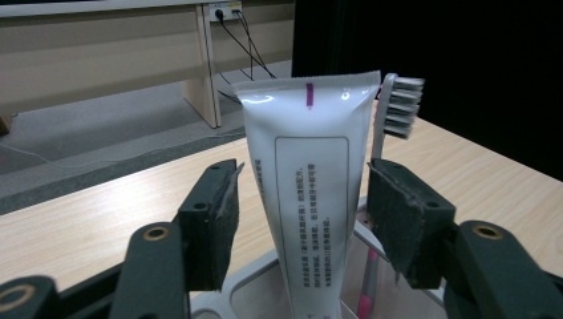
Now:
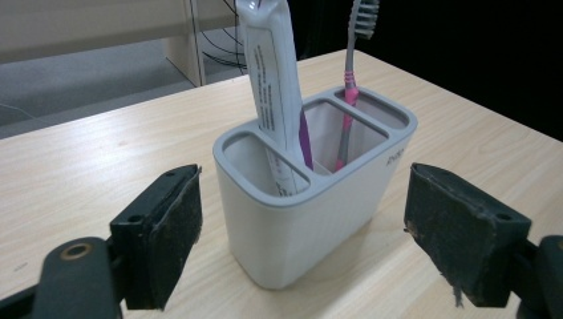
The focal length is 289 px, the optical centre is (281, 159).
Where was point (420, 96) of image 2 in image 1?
[459, 160]
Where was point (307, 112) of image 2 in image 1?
hidden
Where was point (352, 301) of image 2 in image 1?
out of view
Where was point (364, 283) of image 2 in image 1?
out of view
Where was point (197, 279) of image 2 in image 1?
out of view
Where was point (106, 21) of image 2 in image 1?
[125, 68]
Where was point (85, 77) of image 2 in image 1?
[105, 119]
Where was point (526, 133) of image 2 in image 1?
out of view
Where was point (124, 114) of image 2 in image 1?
[103, 193]
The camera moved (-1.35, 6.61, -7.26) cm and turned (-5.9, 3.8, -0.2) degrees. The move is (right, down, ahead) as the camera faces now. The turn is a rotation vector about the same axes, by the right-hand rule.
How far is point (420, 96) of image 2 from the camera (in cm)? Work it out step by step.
In image 1: (459, 160)
Lens distortion: small
Corrected for the turn = (459, 160) rotated by (5.9, -3.8, 0.2) degrees = (434, 131)
Shift in y = 131 - 96 = 35 px
Pixels from centre = 131 - 159 = -28 px
Depth = (focal length · move down - pixels from centre · move ahead) / shift = (289 · 6.61 - (-28) · (-7.26)) / 35 = (1910.29 - 203.28) / 35 = 1707.01 / 35 = 48.8 cm
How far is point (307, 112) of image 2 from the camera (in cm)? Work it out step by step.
In image 1: hidden, so can't triangulate
Estimated depth ≈ 23.4 cm
